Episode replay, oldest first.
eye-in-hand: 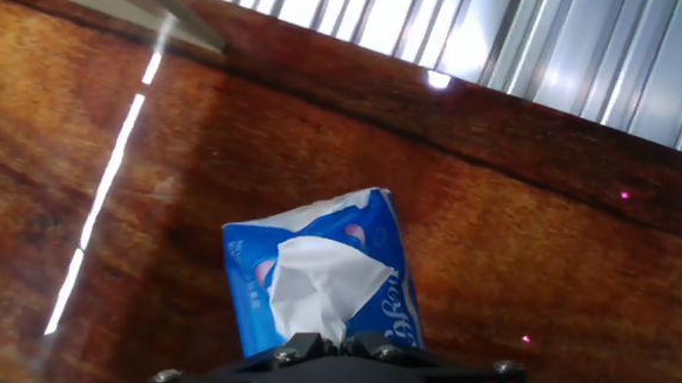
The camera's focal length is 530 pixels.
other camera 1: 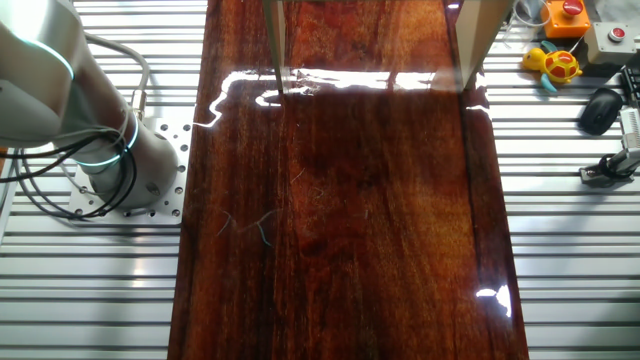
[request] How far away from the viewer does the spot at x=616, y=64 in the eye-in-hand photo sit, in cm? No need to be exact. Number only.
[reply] 43
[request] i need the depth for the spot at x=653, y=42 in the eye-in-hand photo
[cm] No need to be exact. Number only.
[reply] 43
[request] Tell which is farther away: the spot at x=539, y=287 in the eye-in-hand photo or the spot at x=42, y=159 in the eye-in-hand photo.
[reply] spot at x=42, y=159 in the eye-in-hand photo
